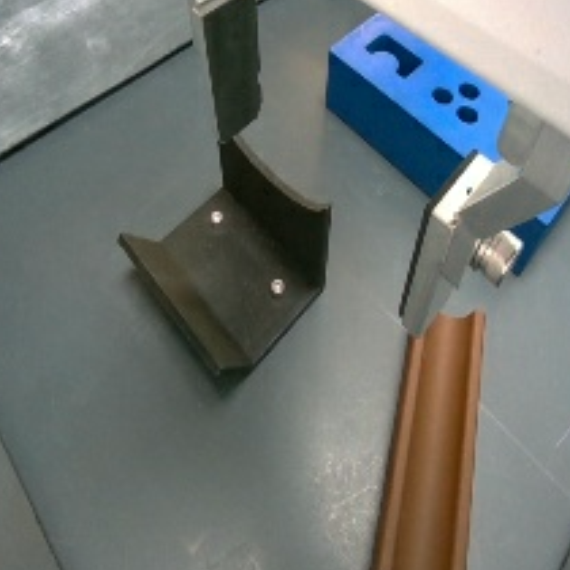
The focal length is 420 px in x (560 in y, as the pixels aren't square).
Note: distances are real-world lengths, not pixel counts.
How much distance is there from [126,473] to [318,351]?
0.480 ft

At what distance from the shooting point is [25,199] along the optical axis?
0.389 meters

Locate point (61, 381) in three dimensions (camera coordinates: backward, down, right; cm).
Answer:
(-31.1, 5.2, -16.2)

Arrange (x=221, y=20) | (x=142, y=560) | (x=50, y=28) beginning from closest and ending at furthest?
(x=221, y=20) < (x=142, y=560) < (x=50, y=28)

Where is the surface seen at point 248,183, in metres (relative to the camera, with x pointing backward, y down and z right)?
(-0.345, -0.062, -0.029)

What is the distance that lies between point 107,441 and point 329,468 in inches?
5.95

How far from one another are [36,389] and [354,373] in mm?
229

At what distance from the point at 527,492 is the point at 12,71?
0.510 m

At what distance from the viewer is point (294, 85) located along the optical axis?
0.460 m

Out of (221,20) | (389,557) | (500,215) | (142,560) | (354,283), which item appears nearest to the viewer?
(500,215)

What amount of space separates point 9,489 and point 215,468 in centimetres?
12.5

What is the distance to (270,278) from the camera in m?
0.340

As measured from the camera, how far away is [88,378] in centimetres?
31.1

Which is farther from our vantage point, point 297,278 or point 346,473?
point 297,278

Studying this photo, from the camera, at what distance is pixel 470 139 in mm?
348

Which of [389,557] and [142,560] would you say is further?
[142,560]

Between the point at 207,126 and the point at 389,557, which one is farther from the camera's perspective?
the point at 207,126

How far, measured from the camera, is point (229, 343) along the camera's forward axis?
30.4cm

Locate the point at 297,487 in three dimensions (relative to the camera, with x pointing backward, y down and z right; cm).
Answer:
(-27.6, 9.9, 0.8)

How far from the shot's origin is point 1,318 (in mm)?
334

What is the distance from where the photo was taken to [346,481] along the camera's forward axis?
0.908 ft

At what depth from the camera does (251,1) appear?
15.5 centimetres

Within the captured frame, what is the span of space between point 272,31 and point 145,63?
5.99 inches
